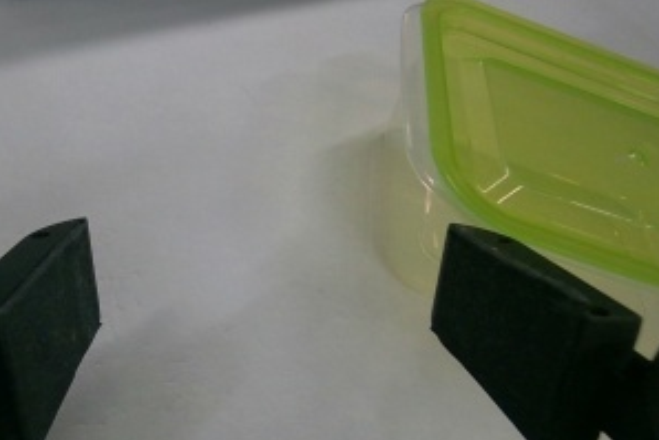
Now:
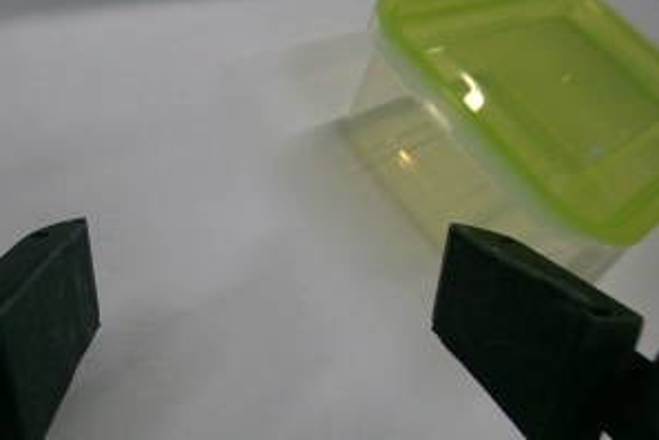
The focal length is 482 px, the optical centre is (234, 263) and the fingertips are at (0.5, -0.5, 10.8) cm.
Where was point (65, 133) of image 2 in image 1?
[85, 165]
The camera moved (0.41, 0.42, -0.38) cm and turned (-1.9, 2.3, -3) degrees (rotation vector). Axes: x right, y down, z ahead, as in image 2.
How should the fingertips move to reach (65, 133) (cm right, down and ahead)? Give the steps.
Same point in image 1: (85, 165)
Lens distortion: small
Without the rotation = (85, 165) rotated by (1.9, -2.3, 3) degrees = (68, 138)
Disparity in y = 138 - 133 = 5 px, too small to triangulate
Depth: about 15.5 cm
Right of the camera = (x - centre x) * depth / focal length = (65 - 234) * 15.5 / 482 = -5.4 cm
Down from the camera = (y - centre y) * depth / focal length = (133 - 263) * 15.5 / 482 = -4.2 cm
Offset = (right, down, depth) - fingertips = (-5.4, -4.2, 15.5) - (0.5, -0.5, 10.8) = (-5.9, -3.7, 4.7) cm
Would the fingertips close on that exact spot? no
